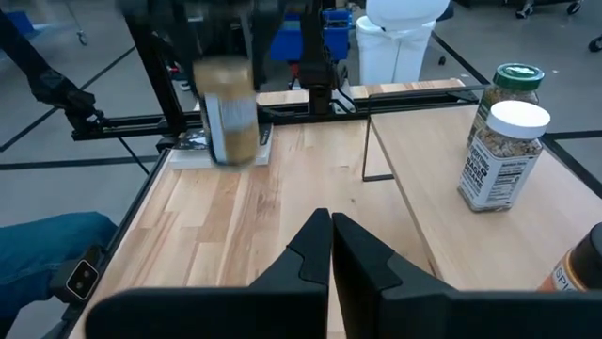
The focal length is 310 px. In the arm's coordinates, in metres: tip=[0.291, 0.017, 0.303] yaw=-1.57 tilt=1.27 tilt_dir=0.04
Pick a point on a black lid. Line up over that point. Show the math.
Black lid: at (586, 255)
Going straight down, the gripper lands: below the image
Gap right in the image ~ 0.134 m
Gap up in the image ~ 0.026 m
Image right, in the arm's axes = (cos(yaw), sin(yaw)) = (cos(-1.57), sin(-1.57)) = (0.001, -1.000)
Image up, in the arm's axes = (-sin(yaw), cos(yaw)) = (1.000, 0.001)
Move = gap right * image right + gap up * image up = 0.134 * (0.001, -1.000) + 0.026 * (1.000, 0.001) = (0.026, -0.134) m
Goal = tip + move = (0.291, 0.017) + (0.026, -0.134) = (0.317, -0.117) m
Length of the move = sqrt(0.026**2 + (-0.134)**2) = 0.136 m
Lined up to begin with (within 0.02 m)? 0.136 >= 0.02, so no
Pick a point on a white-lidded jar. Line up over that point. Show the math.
White-lidded jar: at (504, 150)
Going straight down, the gripper lands: below the image
Gap right in the image ~ 0.159 m
Gap up in the image ~ 0.150 m
Image right, in the arm's axes = (cos(yaw), sin(yaw)) = (cos(-1.57), sin(-1.57)) = (0.001, -1.000)
Image up, in the arm's axes = (-sin(yaw), cos(yaw)) = (1.000, 0.001)
Move = gap right * image right + gap up * image up = 0.159 * (0.001, -1.000) + 0.150 * (1.000, 0.001) = (0.150, -0.159) m
Goal = tip + move = (0.291, 0.017) + (0.150, -0.159) = (0.441, -0.142) m
Length of the move = sqrt(0.150**2 + (-0.159)**2) = 0.219 m
Lined up to begin with (within 0.02 m)? 0.219 >= 0.02, so no
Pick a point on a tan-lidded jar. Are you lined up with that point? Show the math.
Tan-lidded jar: at (224, 72)
Going straight down, the gripper lands: below the image
Gap right in the image ~ -0.087 m
Gap up in the image ~ 0.208 m
Image right, in the arm's axes = (cos(yaw), sin(yaw)) = (cos(-1.57), sin(-1.57)) = (0.001, -1.000)
Image up, in the arm's axes = (-sin(yaw), cos(yaw)) = (1.000, 0.001)
Move = gap right * image right + gap up * image up = -0.087 * (0.001, -1.000) + 0.208 * (1.000, 0.001) = (0.208, 0.087) m
Goal = tip + move = (0.291, 0.017) + (0.208, 0.087) = (0.499, 0.104) m
Length of the move = sqrt(0.208**2 + 0.087**2) = 0.225 m
Lined up (within 0.02 m)? 0.225 >= 0.02, so no
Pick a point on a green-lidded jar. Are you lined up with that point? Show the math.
Green-lidded jar: at (519, 76)
Going straight down, the gripper lands: below the image
Gap right in the image ~ 0.210 m
Gap up in the image ~ 0.239 m
Image right, in the arm's axes = (cos(yaw), sin(yaw)) = (cos(-1.57), sin(-1.57)) = (0.001, -1.000)
Image up, in the arm's axes = (-sin(yaw), cos(yaw)) = (1.000, 0.001)
Move = gap right * image right + gap up * image up = 0.210 * (0.001, -1.000) + 0.239 * (1.000, 0.001) = (0.239, -0.210) m
Goal = tip + move = (0.291, 0.017) + (0.239, -0.210) = (0.530, -0.193) m
Length of the move = sqrt(0.239**2 + (-0.210)**2) = 0.318 m
Lined up (within 0.02 m)? 0.318 >= 0.02, so no
